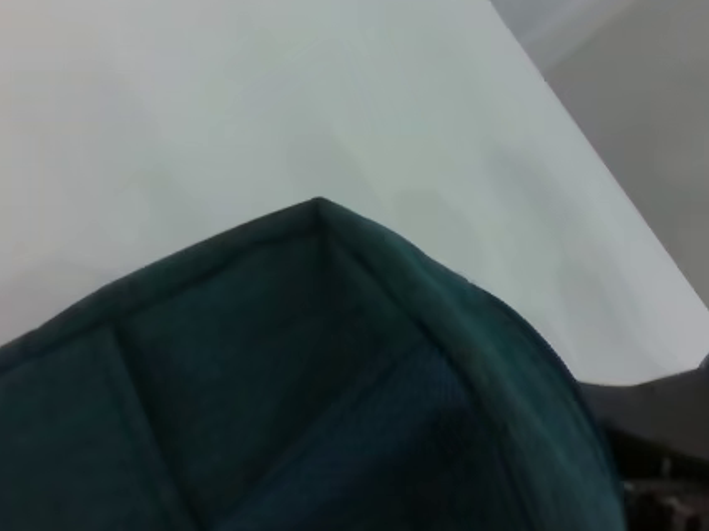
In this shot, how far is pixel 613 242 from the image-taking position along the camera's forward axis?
0.79 meters

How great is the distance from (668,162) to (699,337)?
0.93 meters

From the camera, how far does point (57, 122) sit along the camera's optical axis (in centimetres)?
42.8

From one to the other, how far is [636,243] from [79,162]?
517 mm

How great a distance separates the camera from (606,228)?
79.1 cm

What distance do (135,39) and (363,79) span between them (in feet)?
0.61

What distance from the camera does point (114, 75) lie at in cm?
46.9

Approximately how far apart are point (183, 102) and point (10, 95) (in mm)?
100

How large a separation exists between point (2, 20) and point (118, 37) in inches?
2.53

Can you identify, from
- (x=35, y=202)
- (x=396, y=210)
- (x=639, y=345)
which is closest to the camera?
(x=35, y=202)

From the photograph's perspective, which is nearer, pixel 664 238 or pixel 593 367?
pixel 593 367

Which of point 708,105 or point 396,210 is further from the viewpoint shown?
point 708,105

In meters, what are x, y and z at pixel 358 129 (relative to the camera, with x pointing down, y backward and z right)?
(-0.082, -0.605, 0.003)

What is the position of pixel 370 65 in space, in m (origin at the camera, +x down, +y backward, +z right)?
(-0.130, -0.655, 0.010)

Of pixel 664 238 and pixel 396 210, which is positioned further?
pixel 664 238

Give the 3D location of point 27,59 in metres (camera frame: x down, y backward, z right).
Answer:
(-0.090, -0.433, -0.142)

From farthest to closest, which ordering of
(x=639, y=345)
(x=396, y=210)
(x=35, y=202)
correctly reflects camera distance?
1. (x=639, y=345)
2. (x=396, y=210)
3. (x=35, y=202)

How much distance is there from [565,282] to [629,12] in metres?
1.06

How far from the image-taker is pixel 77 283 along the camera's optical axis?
0.39 metres

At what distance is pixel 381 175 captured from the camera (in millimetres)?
596

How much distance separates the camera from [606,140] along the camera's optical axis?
1.71 m

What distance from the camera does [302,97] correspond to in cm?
57.8

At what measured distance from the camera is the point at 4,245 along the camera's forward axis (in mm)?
376
